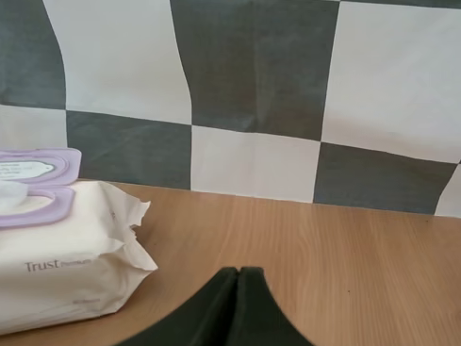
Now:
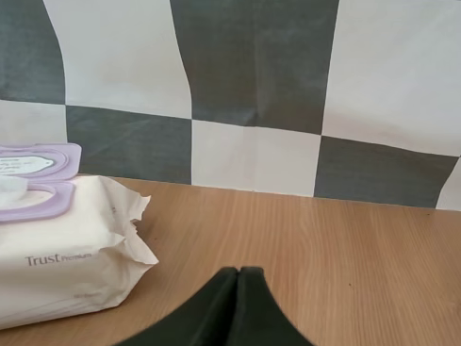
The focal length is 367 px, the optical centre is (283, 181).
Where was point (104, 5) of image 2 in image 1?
[105, 11]
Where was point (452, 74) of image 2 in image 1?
[451, 81]
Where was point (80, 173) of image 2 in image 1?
[80, 178]
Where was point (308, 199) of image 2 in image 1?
[307, 205]
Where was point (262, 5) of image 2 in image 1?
[262, 12]
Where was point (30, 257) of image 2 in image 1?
[29, 263]
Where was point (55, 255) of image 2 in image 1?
[54, 261]
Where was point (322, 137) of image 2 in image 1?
[322, 143]
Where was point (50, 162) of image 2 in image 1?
[50, 167]
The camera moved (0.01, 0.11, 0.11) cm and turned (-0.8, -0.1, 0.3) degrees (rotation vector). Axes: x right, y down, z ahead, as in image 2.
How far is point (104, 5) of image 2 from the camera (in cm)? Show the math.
Same point in image 1: (105, 11)
Lens distortion: small
Corrected for the turn = (105, 11) rotated by (0.8, 0.1, -0.3) degrees = (104, 6)
Parallax in y = 6 - 5 = 1 px, too small to triangulate
Depth ≈ 36.6 cm
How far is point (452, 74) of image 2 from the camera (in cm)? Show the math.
Same point in image 1: (451, 81)
Lens distortion: small
Corrected for the turn = (451, 81) rotated by (0.8, 0.1, -0.3) degrees = (452, 75)
Parallax in y = 75 - 74 = 1 px, too small to triangulate
Depth ≈ 36.2 cm
